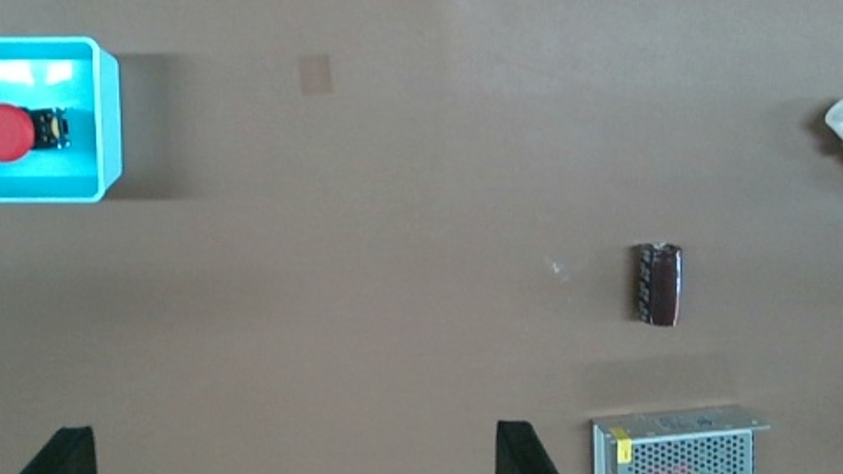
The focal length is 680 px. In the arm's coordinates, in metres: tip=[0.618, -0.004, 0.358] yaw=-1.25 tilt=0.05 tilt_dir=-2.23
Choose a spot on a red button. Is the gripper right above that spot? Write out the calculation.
Red button: pixel (0, 128)
Spot straight below the gripper: (315, 201)
Offset right in the image ~ -0.199 m
Offset up in the image ~ 0.067 m
Image right, in the arm's axes = (cos(yaw), sin(yaw)) = (cos(-1.25), sin(-1.25)) = (0.315, -0.949)
Image up, in the arm's axes = (-sin(yaw), cos(yaw)) = (0.949, 0.315)
Move = offset right * image right + offset up * image up = -0.199 * (0.315, -0.949) + 0.067 * (0.949, 0.315) = (0.001, 0.210) m
Goal = tip + move = (0.618, -0.004) + (0.001, 0.210) = (0.619, 0.206) m
Distance to move = sqrt(0.001**2 + 0.210**2) = 0.210 m
Lined up (within 0.02 m)? 0.210 >= 0.02, so no
